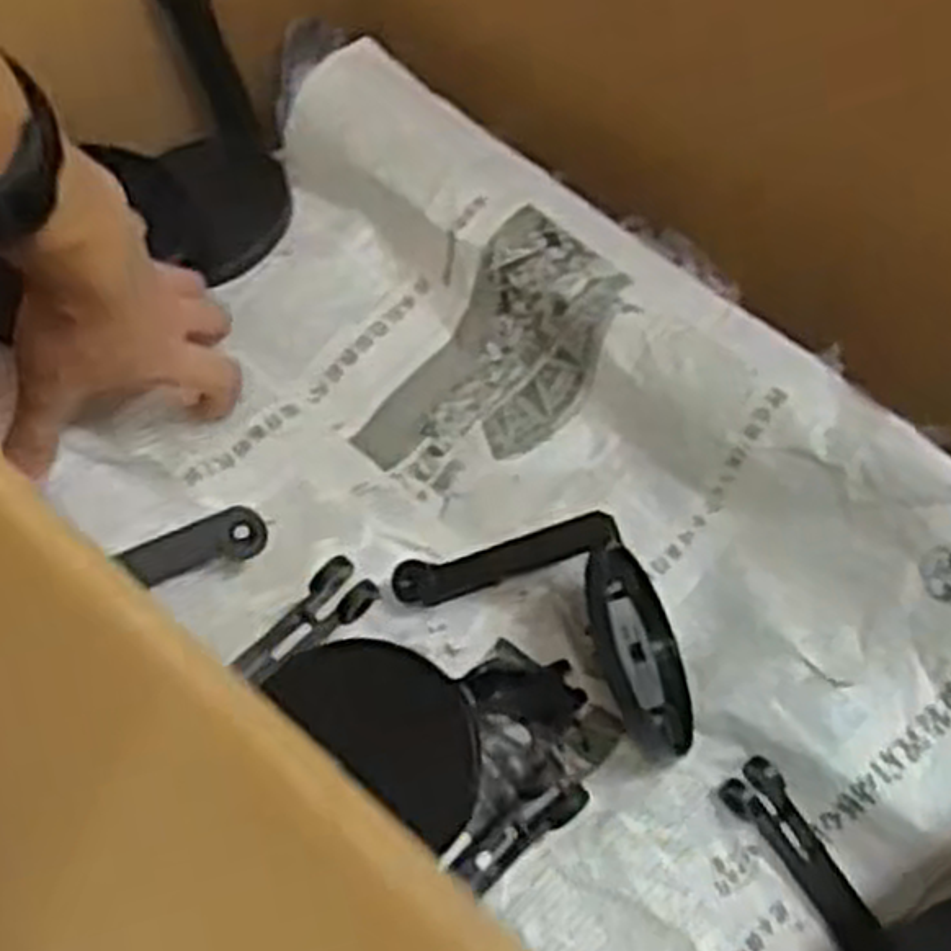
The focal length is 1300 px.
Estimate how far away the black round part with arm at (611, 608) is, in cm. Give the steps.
Endpoints: (396, 566), (693, 744)
Actual size ~ 16.3 cm
Apparent size = sqrt((693 - 396)**2 + (744 - 566)**2) = 346 px
Distance = focal length * actual size / apparent size = 1300 * 16.3 / 346 = 61.2 cm
